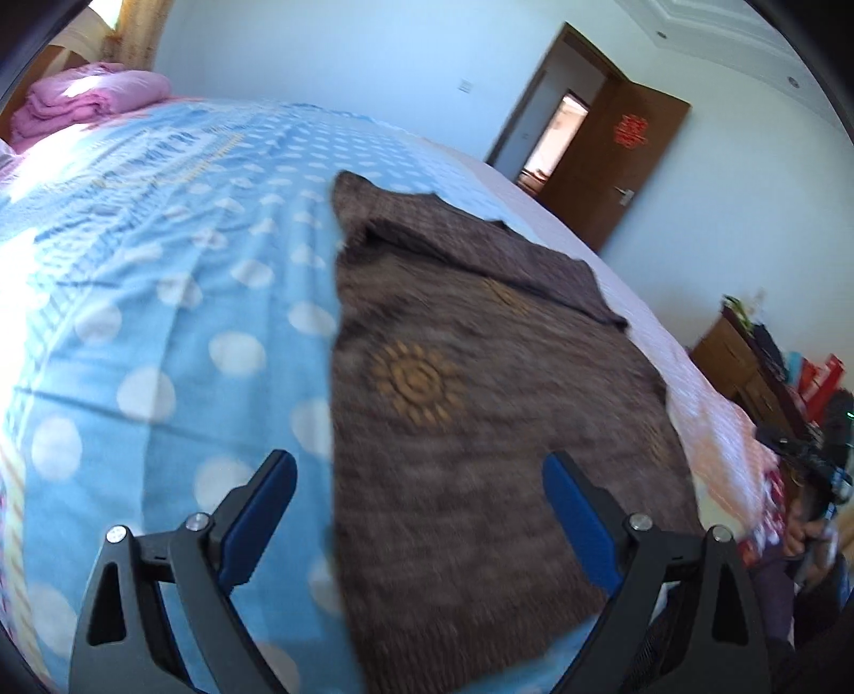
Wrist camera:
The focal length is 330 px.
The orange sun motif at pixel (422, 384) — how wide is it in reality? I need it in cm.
5.3
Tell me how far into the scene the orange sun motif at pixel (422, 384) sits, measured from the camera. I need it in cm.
18.2
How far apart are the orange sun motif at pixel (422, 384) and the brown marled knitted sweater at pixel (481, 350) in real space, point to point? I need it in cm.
6.1
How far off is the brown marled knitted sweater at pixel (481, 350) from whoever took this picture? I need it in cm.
22.2
